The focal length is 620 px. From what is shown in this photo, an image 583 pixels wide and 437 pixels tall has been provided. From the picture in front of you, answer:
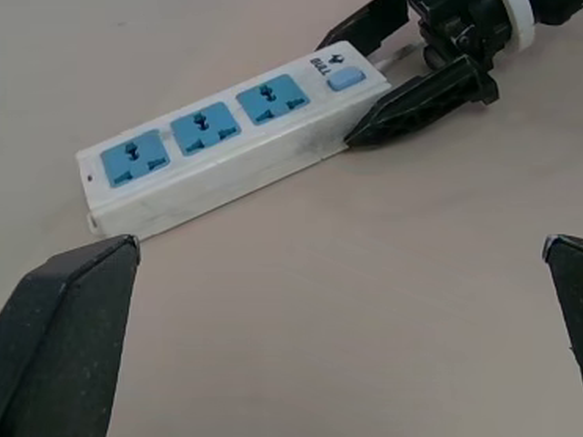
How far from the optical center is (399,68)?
39.1 cm

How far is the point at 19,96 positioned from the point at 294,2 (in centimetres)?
21.5

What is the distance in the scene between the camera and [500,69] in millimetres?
373

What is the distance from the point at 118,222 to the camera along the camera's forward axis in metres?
0.318

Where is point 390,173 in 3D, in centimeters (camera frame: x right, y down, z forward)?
(5.3, -2.4, 33.6)

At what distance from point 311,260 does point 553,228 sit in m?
0.115

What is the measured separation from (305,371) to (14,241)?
193 millimetres

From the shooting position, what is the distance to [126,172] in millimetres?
324

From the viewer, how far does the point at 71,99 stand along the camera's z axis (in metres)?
0.435

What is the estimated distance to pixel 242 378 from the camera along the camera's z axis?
27.3cm

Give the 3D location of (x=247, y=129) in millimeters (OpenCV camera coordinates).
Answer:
(-23, -47, 329)

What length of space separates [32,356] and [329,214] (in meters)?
0.265

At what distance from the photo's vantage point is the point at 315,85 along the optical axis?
0.342 meters

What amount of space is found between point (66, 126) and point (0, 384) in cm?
38.4

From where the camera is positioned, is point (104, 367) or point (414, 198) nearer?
point (104, 367)

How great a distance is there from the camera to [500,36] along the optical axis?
33.0 centimetres

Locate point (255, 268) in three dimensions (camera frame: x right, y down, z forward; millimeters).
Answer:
(-18, 25, 311)

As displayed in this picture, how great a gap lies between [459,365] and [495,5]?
0.188 meters

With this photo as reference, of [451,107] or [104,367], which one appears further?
[451,107]

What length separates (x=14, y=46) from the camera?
50.1 centimetres

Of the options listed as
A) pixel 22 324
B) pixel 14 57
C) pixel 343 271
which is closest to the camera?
pixel 22 324

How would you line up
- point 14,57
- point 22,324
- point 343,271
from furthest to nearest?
point 14,57 → point 343,271 → point 22,324
